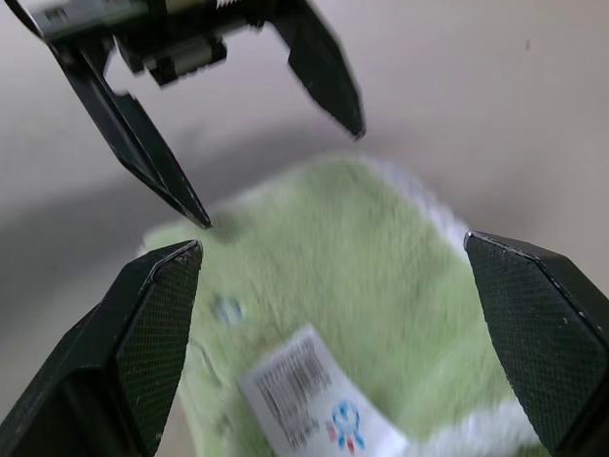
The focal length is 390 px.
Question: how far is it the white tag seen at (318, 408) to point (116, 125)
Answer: 127 millimeters

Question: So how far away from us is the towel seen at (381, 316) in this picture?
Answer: 162 millimeters

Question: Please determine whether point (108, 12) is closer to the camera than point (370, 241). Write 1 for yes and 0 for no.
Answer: 1

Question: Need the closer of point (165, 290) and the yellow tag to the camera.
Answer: Can't see any yellow tag

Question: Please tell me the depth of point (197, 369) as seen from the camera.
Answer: 154 millimeters

